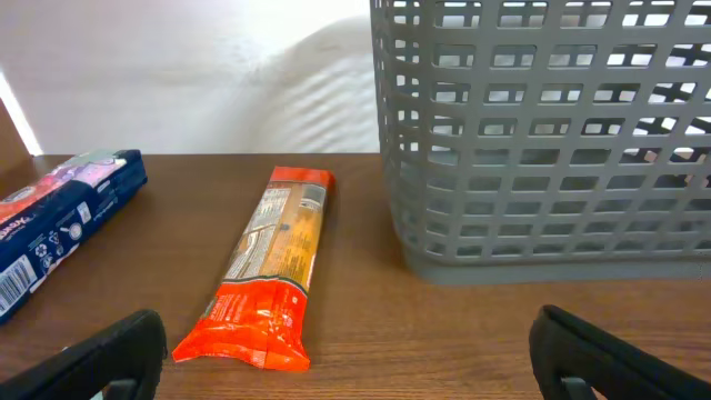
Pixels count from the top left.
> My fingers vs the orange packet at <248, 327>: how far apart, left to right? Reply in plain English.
Just about 7.8 centimeters left.
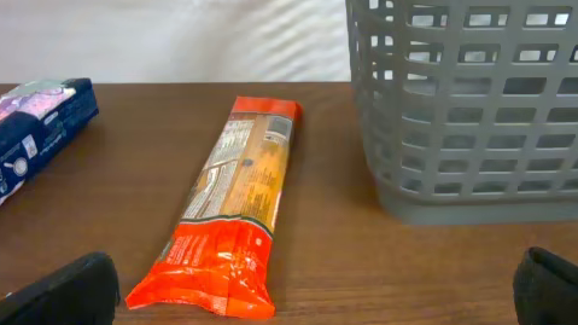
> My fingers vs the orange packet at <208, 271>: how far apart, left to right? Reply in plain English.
Just about 7.8 centimeters left.
